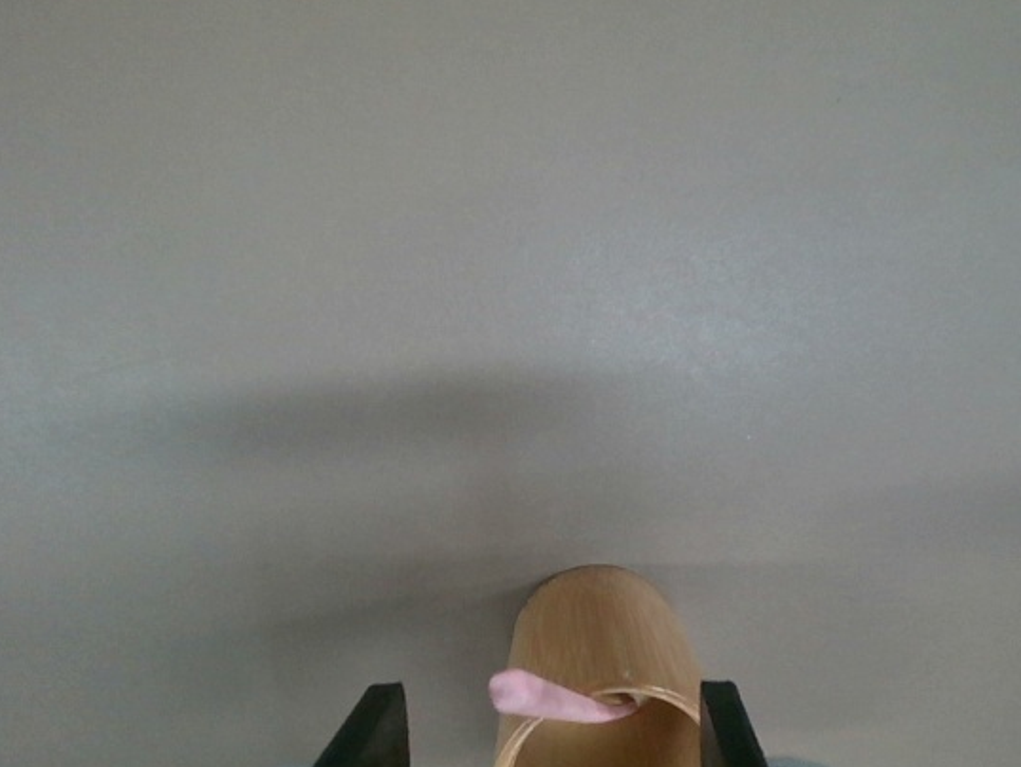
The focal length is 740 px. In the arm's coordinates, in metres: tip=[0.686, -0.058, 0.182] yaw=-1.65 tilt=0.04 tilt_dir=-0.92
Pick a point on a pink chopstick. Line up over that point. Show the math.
Pink chopstick: at (541, 697)
Where the gripper would land: (562, 536)
Gap right in the image ≈ -0.005 m
Gap up in the image ≈ -0.026 m
Image right, in the arm's axes = (cos(yaw), sin(yaw)) = (cos(-1.65), sin(-1.65)) = (-0.079, -0.997)
Image up, in the arm's axes = (-sin(yaw), cos(yaw)) = (0.997, -0.079)
Move = gap right · image right + gap up · image up = -0.005 · (-0.079, -0.997) + (-0.026) · (0.997, -0.079) = (-0.026, 0.007) m
Target = tip + move = (0.686, -0.058) + (-0.026, 0.007) = (0.660, -0.051) m
Length of the move = √((-0.026)² + 0.007²) = 0.027 m
Lined up already (within 0.02 m)? 0.027 ≥ 0.02, so no
